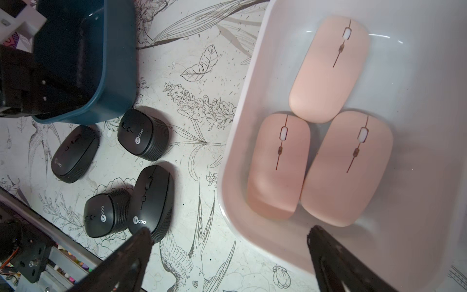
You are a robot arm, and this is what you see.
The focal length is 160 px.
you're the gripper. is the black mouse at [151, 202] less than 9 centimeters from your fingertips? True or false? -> False
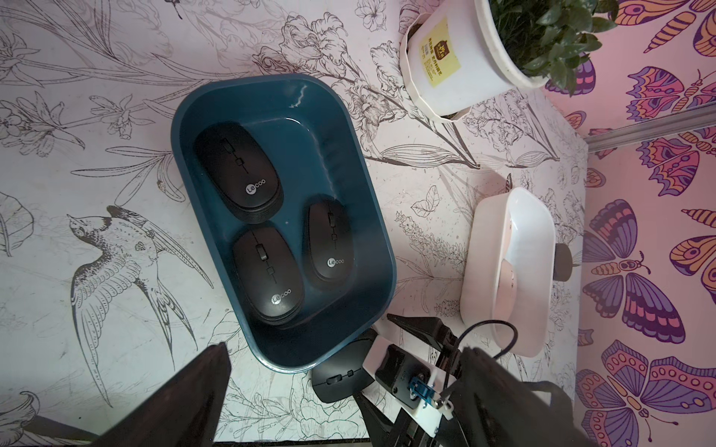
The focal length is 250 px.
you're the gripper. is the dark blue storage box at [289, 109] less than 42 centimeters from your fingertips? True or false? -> True
